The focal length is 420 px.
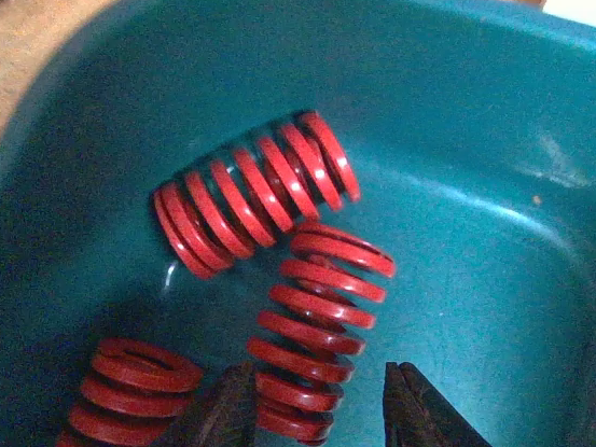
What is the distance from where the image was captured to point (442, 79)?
0.10 metres

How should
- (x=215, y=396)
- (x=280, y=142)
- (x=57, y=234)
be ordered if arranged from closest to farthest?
1. (x=215, y=396)
2. (x=57, y=234)
3. (x=280, y=142)

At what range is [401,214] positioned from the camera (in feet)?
0.43

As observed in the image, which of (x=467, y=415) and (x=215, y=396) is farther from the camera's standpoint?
(x=467, y=415)

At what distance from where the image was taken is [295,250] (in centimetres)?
11.1

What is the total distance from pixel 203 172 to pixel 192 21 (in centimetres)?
4.0

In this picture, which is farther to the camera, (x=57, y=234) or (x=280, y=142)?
(x=280, y=142)

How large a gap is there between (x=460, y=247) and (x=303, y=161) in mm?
57

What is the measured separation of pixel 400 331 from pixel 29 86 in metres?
0.11

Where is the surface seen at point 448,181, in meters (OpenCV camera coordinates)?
(0.046, -0.013, 0.128)

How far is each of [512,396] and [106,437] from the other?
0.11 m

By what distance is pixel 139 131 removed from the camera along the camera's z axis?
0.10m

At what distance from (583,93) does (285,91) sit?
0.226 feet

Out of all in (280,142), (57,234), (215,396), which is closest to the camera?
(215,396)

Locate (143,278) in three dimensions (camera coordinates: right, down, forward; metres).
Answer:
(-0.046, 0.016, 0.126)

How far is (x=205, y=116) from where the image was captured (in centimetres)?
11.3

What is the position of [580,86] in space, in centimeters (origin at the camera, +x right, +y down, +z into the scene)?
(5.6, -2.7, 8.1)

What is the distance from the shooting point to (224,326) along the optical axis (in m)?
0.13

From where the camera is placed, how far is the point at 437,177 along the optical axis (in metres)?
0.13

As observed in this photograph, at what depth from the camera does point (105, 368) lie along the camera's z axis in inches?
4.11

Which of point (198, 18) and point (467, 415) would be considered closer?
point (198, 18)

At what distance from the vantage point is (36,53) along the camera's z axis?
16.3 centimetres

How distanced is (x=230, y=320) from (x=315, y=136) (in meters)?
0.06
